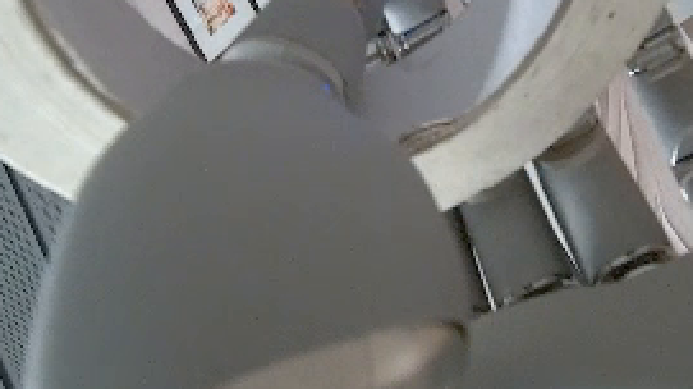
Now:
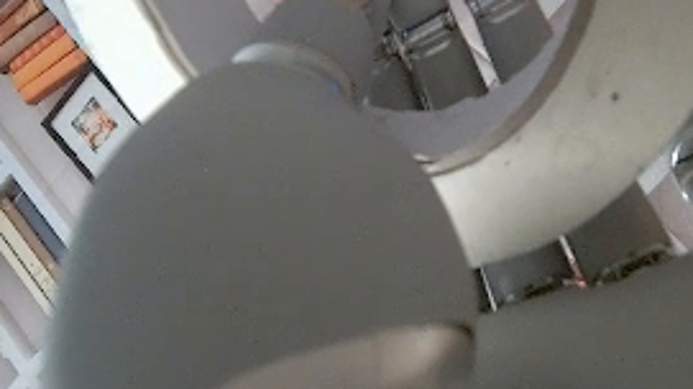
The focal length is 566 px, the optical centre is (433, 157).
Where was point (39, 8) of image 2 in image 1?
out of view
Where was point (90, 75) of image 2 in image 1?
out of view
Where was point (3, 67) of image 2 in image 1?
out of view
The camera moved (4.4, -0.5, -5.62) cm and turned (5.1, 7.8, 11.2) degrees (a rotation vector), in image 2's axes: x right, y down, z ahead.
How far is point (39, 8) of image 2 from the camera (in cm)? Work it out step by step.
In image 1: out of view, so can't triangulate
Estimated depth ≈ 65.4 cm
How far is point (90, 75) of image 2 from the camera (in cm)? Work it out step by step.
In image 1: out of view, so can't triangulate
Estimated depth ≈ 63.4 cm
